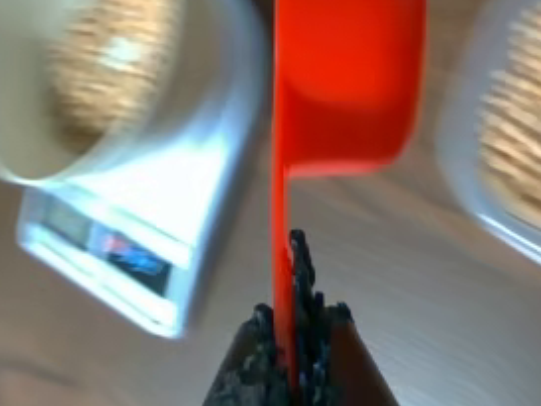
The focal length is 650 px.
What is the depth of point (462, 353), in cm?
31.1
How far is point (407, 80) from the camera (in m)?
0.11
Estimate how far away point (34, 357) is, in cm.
46.0
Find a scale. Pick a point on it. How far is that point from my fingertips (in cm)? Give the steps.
Where the fingertips would meet: at (276, 373), depth ≈ 9.5 cm
Scale: at (117, 228), depth ≈ 41.1 cm
Forward = object depth − fingertip depth = 41.1 − 9.5 = 31.6 cm
Right of the fingertips ≈ -10.2 cm
Down from the fingertips ≈ 2.4 cm
Straight-line distance = √(forward² + right² + down²) = √(31.6² + (-10.2)² + 2.4²) = 33.3 cm
